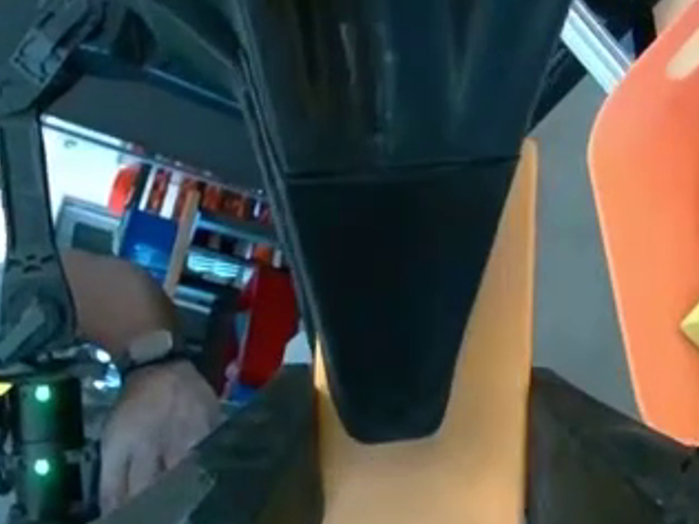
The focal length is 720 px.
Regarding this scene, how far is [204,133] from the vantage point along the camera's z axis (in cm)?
206.7

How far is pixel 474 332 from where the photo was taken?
99 millimetres

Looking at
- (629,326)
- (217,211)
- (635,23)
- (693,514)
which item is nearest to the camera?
(693,514)

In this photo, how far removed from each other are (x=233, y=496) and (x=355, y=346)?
0.028 m

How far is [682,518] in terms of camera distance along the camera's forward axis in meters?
0.061

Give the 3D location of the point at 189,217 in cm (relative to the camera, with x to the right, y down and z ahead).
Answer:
(-66.8, -18.4, 297.6)

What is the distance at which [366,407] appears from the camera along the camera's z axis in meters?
0.093

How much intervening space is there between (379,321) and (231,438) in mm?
23

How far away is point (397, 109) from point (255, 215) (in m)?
3.101

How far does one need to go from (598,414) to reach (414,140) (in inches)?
1.56

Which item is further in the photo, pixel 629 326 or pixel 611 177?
pixel 611 177

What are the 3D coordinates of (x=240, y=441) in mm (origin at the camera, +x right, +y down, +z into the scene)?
(-12, 20, 78)

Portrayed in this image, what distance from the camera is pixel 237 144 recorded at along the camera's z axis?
2088 millimetres

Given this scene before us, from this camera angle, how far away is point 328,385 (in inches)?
3.69

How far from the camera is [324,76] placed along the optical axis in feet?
0.247

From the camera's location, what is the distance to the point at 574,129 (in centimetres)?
60.8

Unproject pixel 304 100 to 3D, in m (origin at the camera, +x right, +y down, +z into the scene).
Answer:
(-0.005, -0.017, 0.076)

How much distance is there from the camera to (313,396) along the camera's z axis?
94 millimetres

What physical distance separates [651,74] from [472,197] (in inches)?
13.24

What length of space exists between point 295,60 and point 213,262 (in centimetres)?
323.9

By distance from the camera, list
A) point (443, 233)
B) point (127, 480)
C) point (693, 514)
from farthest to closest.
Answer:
point (127, 480) → point (443, 233) → point (693, 514)

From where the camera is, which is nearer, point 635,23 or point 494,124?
point 494,124
